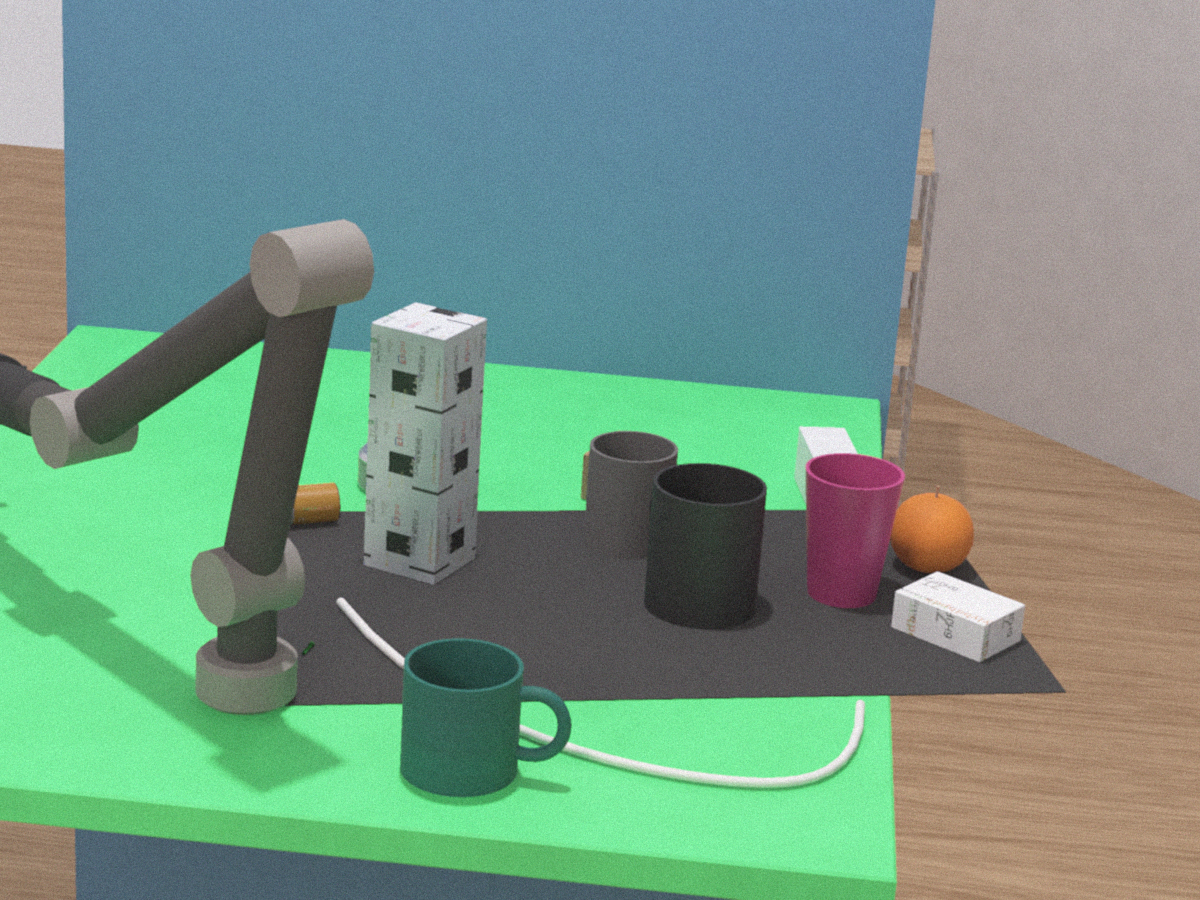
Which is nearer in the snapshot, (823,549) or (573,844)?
(573,844)

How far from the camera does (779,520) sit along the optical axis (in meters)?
2.111

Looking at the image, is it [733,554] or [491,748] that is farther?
[733,554]

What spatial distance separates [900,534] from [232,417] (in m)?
0.662

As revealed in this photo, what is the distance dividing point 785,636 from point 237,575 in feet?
1.507

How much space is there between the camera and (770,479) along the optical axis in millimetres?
2206

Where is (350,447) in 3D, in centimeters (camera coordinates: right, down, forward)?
(-23.0, -0.2, 221.3)

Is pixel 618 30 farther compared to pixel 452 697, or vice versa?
pixel 618 30

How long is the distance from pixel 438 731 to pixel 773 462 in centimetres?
72.1

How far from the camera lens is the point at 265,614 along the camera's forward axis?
1696 millimetres

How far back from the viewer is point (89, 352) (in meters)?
2.412

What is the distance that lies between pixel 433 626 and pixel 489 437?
425 millimetres

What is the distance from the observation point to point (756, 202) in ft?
7.786

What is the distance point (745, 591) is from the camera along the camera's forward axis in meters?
1.894

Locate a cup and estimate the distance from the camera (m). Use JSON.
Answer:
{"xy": [849, 525], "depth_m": 1.911}

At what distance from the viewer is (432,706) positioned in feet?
5.245

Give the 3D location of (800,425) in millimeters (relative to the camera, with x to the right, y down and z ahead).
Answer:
(196, -24, 2347)

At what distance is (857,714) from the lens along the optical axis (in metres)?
1.755
